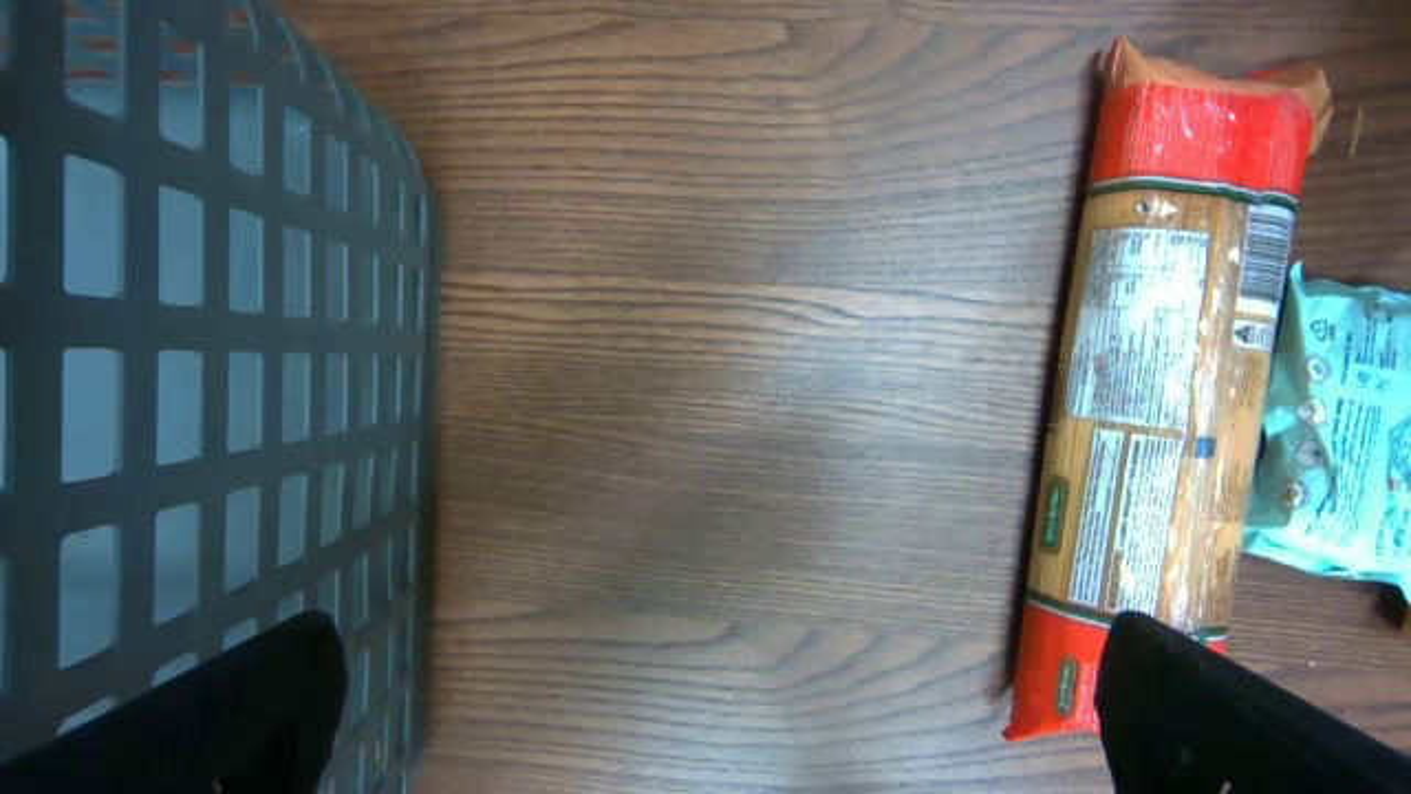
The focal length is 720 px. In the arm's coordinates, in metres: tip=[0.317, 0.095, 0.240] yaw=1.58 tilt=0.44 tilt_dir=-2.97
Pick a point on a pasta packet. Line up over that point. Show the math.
Pasta packet: pixel (1158, 376)
Going straight down, the gripper lands at: (746, 460)
Gap right in the picture ≈ 0.169 m
Gap up in the picture ≈ 0.042 m
Picture right, in the arm's axes = (cos(yaw), sin(yaw)) = (cos(1.58), sin(1.58)) = (-0.009, 1.000)
Picture up, in the arm's axes = (-sin(yaw), cos(yaw)) = (-1.000, -0.009)
Move = gap right × picture right + gap up × picture up = 0.169 × (-0.009, 1.000) + 0.042 × (-1.000, -0.009) = (-0.044, 0.169) m
Goal = tip + move = (0.317, 0.095) + (-0.044, 0.169) = (0.273, 0.264) m
Distance to move = √((-0.044)² + 0.169²) = 0.175 m
Lined up to begin with (within 0.02 m)? 0.175 ≥ 0.02, so no
